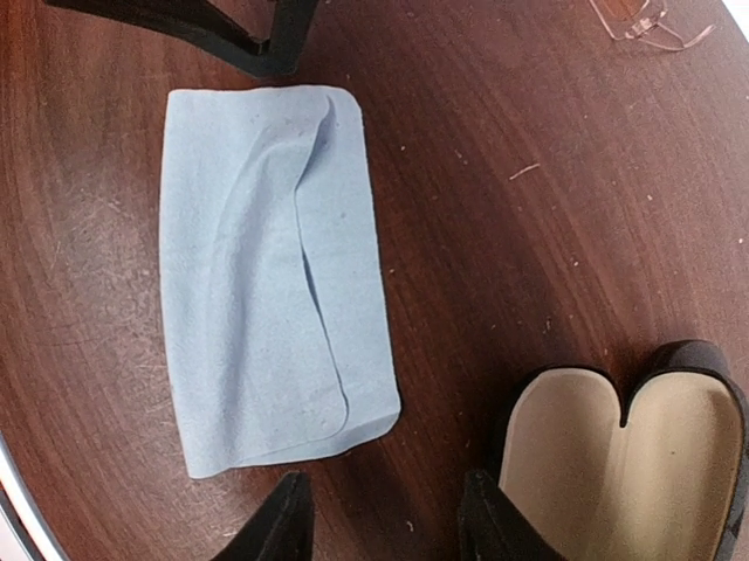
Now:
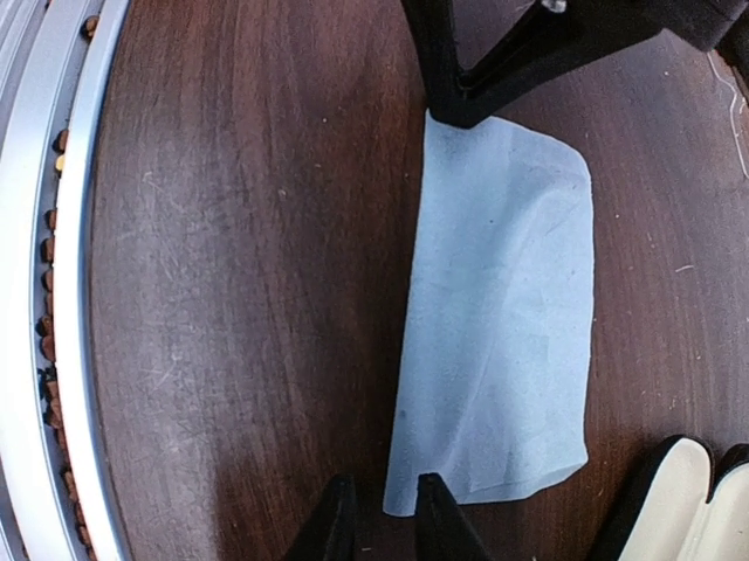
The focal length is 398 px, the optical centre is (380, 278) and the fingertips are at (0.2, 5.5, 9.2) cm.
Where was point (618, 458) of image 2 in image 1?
[477, 404]
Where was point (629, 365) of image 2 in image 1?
[459, 303]
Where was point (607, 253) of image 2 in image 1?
[394, 192]
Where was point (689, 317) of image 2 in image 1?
[547, 223]
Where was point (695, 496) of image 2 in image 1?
[604, 421]
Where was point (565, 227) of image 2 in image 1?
[327, 172]
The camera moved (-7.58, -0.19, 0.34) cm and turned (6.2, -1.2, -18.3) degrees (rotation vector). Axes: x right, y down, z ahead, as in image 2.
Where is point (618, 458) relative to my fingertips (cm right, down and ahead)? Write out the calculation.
Same point in image 1: (477, 404)
Lens distortion: too large to triangulate
Estimated depth ≈ 12.9 cm
Right of the camera ≈ 9.6 cm
Down from the camera ≈ 7.3 cm
From the fingertips = (right, down, depth) − fingertips = (9.6, 7.3, 12.9) − (0.2, 5.5, 9.2) = (9.4, 1.8, 3.7) cm
If I closed now, would that point be between the fingertips? no
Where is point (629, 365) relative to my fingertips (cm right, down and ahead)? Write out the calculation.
Same point in image 1: (459, 303)
Lens distortion: too large to triangulate
Estimated depth ≈ 13.6 cm
Right of the camera ≈ 10.0 cm
Down from the camera ≈ 3.5 cm
From the fingertips = (right, down, depth) − fingertips = (10.0, 3.5, 13.6) − (0.2, 5.5, 9.2) = (9.8, -2.0, 4.4) cm
If I closed now, would that point be between the fingertips? no
